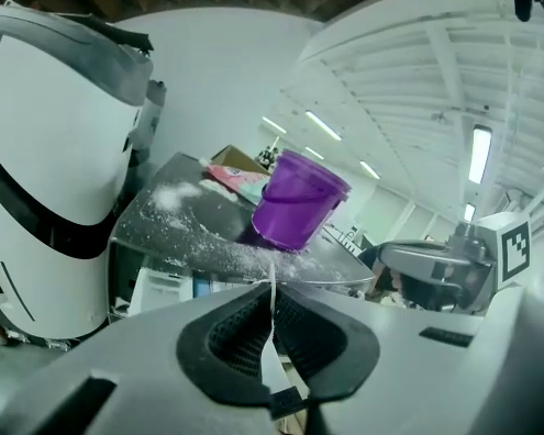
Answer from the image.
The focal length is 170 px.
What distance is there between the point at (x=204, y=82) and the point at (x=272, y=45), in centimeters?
71.2 centimeters
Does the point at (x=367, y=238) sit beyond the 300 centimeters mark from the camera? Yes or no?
yes
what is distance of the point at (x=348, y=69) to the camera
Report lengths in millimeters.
1629 millimeters
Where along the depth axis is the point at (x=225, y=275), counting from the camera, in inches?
7.3 inches
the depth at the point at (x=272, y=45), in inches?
40.8 inches
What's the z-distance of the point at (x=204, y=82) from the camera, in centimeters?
102.7 centimeters
